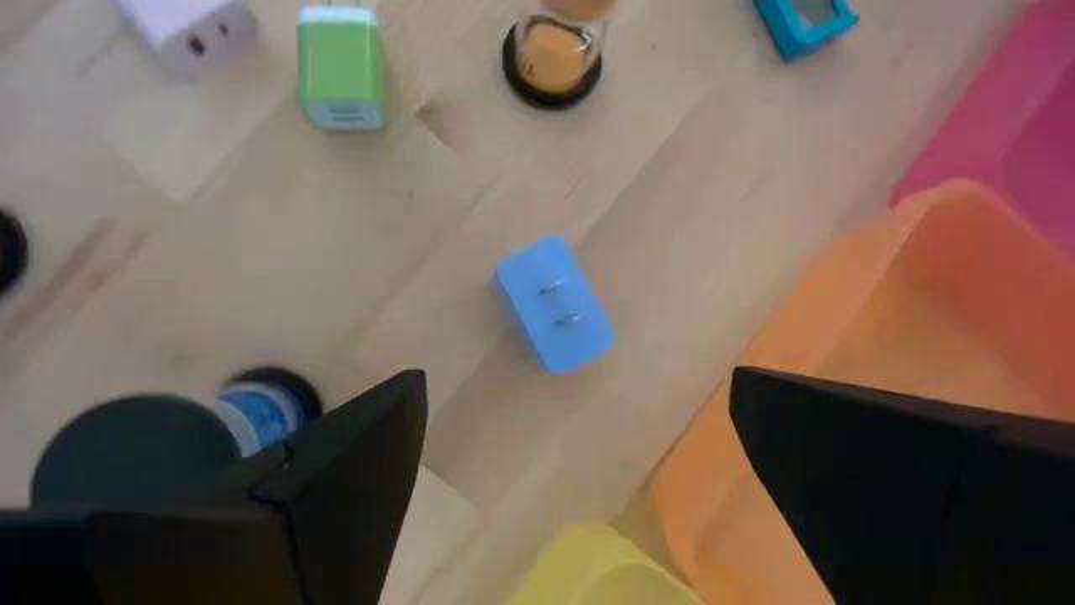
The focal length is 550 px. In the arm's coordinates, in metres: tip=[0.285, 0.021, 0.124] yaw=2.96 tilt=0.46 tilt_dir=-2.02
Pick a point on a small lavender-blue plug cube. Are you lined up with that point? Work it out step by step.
Small lavender-blue plug cube: pixel (555, 315)
Going straight down, the gripper lands at: (516, 369)
Gap right in the image ~ 0.008 m
Gap up in the image ~ 0.022 m
Image right, in the arm's axes = (cos(yaw), sin(yaw)) = (cos(2.96), sin(2.96)) = (-0.984, 0.181)
Image up, in the arm's axes = (-sin(yaw), cos(yaw)) = (-0.181, -0.984)
Move = gap right * image right + gap up * image up = 0.008 * (-0.984, 0.181) + 0.022 * (-0.181, -0.984) = (-0.012, -0.020) m
Goal = tip + move = (0.285, 0.021) + (-0.012, -0.020) = (0.273, 0.001) m
Distance to move = sqrt((-0.012)**2 + (-0.020)**2) = 0.023 m
Lined up (within 0.02 m)? 0.023 >= 0.02, so no
